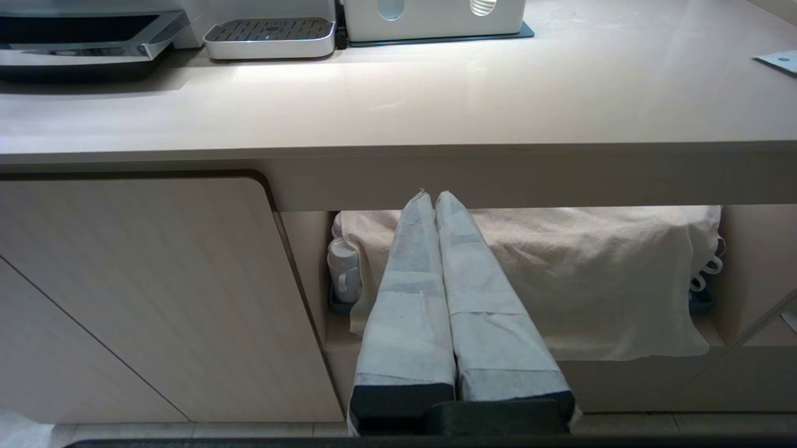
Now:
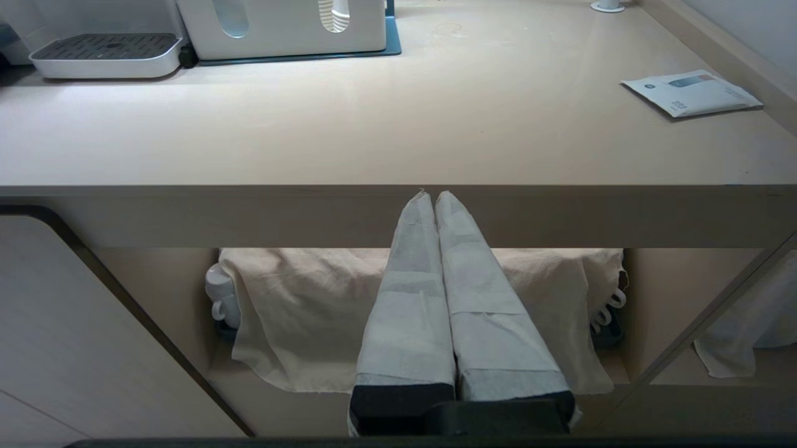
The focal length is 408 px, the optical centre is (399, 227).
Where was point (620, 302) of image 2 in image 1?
[716, 269]
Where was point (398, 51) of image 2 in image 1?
[531, 34]
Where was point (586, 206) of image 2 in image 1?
[757, 160]
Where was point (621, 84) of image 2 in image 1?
[754, 59]
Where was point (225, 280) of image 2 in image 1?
[350, 253]
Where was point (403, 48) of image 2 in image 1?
[535, 32]
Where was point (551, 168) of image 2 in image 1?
[726, 127]
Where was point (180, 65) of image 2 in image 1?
[335, 46]
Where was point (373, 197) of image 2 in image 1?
[572, 154]
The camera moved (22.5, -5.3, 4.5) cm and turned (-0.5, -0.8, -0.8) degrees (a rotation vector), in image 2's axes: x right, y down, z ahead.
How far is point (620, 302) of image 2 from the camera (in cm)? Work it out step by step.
Same point in image 1: (716, 269)
Lens distortion: small
Corrected for the turn = (716, 269) rotated by (0.5, 0.8, 0.8) degrees = (724, 270)
Parallax in x = 724 − 620 = 104 px
Pixels from centre = 724 − 399 = 325 px
Depth = (focal length × move right − pixels from centre × move ahead) ÷ parallax = (408 × 22.5 − 325 × 4.5) ÷ 104 = (9180 − 1462.5) ÷ 104 = 7717.5 ÷ 104 = 74.2 cm
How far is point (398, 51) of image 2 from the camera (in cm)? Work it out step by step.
Same point in image 1: (531, 34)
Lens distortion: small
Corrected for the turn = (531, 34) rotated by (0.5, 0.8, 0.8) degrees = (541, 31)
Parallax in x = 541 − 398 = 143 px
Pixels from centre = 541 − 399 = 142 px
Depth = (focal length × move right − pixels from centre × move ahead) ÷ parallax = (408 × 22.5 − 142 × 4.5) ÷ 143 = (9180 − 639) ÷ 143 = 8541 ÷ 143 = 59.7 cm
